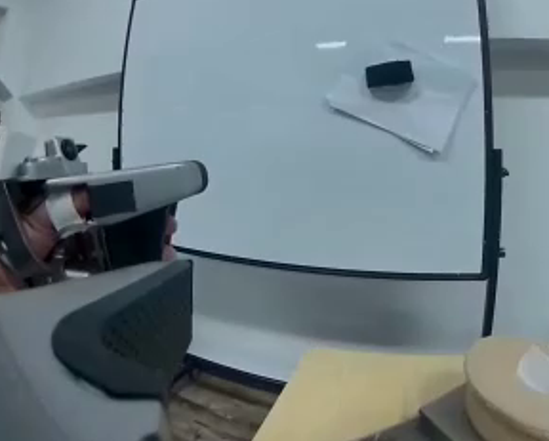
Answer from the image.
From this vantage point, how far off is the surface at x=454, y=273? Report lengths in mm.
The camera is 637 mm from the surface at x=454, y=273.

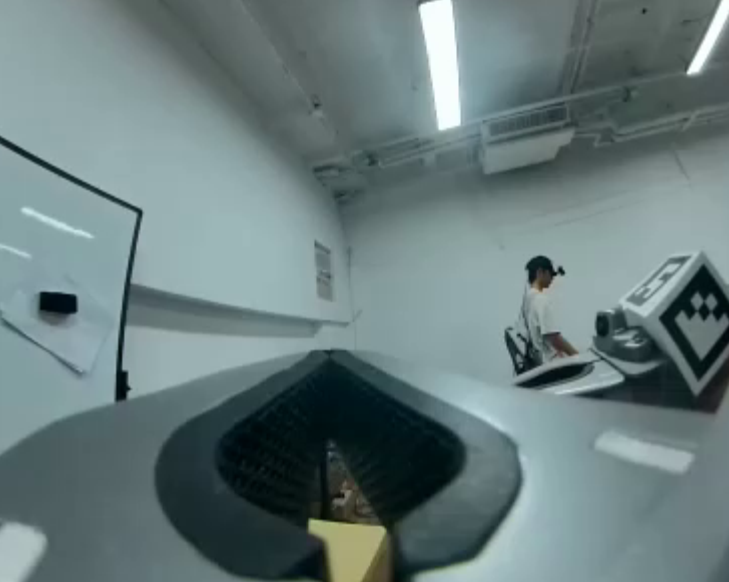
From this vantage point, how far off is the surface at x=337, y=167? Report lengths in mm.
The camera is 3246 mm from the surface at x=337, y=167.

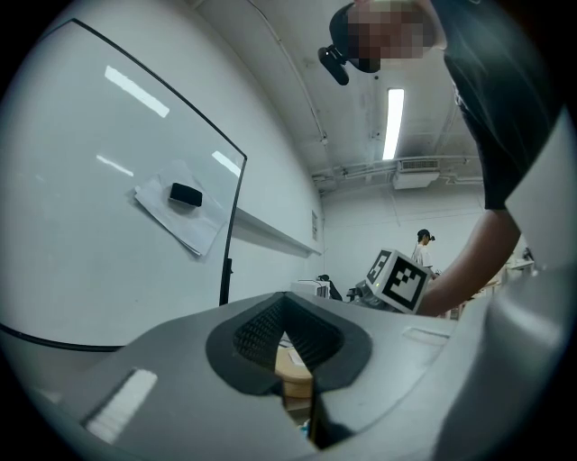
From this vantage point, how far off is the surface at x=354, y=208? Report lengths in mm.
The camera is 3261 mm from the surface at x=354, y=208.

